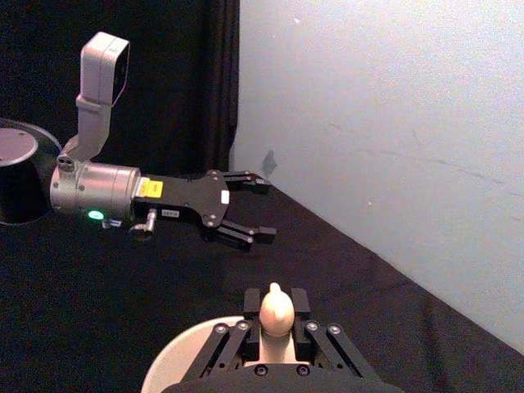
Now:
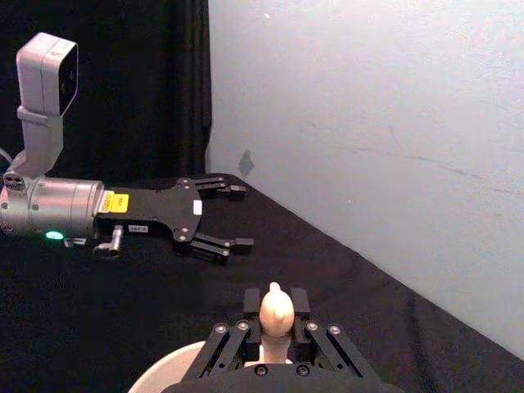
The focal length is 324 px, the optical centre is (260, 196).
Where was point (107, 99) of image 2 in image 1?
[140, 96]
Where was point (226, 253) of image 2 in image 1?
[250, 240]
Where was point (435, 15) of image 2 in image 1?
[461, 22]
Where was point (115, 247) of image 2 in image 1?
[150, 228]
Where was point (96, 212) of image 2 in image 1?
[133, 196]
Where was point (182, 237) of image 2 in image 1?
[210, 223]
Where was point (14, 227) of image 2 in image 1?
[62, 205]
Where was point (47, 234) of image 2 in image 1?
[90, 213]
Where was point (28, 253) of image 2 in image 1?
[65, 234]
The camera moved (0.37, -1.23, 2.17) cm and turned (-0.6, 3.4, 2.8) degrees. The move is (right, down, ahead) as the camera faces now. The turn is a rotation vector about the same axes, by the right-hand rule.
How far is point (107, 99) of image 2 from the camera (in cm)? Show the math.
Same point in image 1: (140, 96)
Lens distortion: small
Without the rotation = (140, 96) rotated by (0.6, -3.4, -2.8) degrees = (112, 96)
Shift in x = 112 − 107 = 5 px, too small to triangulate
Estimated depth ≈ 82.4 cm
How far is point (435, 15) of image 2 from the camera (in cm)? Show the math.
Same point in image 1: (461, 22)
Lens distortion: small
Without the rotation = (461, 22) rotated by (0.6, -3.4, -2.8) degrees = (428, 15)
Shift in x = 428 − 435 = -7 px, too small to triangulate
Estimated depth ≈ 37.5 cm
